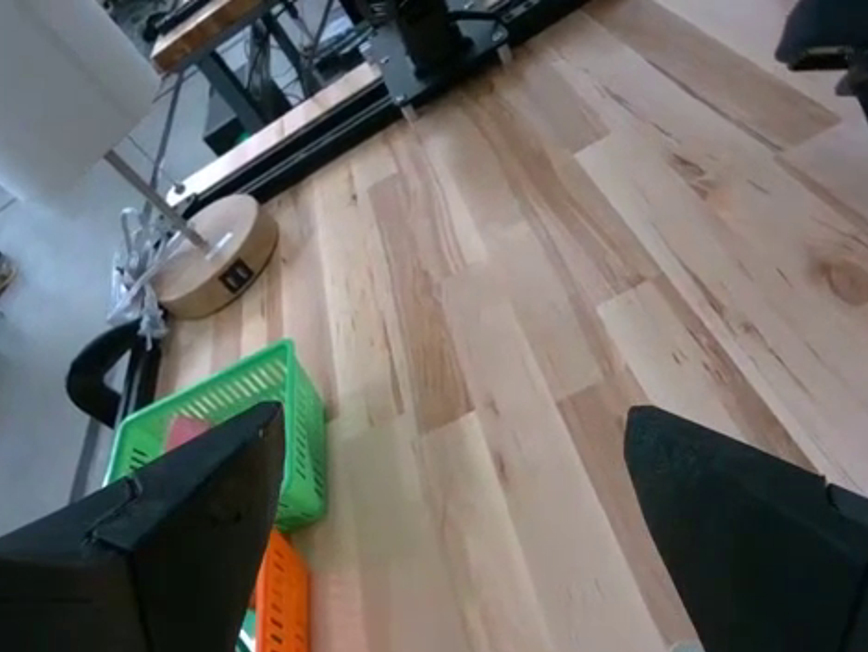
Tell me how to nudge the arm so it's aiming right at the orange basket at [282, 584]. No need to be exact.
0.08 m to the left; 0.17 m down.
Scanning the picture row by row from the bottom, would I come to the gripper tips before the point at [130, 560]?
No.
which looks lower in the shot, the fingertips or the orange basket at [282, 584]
The orange basket at [282, 584].
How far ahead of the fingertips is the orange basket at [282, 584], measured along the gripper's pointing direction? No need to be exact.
0.15 m.
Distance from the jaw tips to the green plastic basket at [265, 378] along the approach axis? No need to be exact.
0.28 m.
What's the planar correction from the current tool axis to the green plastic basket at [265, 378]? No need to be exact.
0.11 m to the left; 0.11 m down.
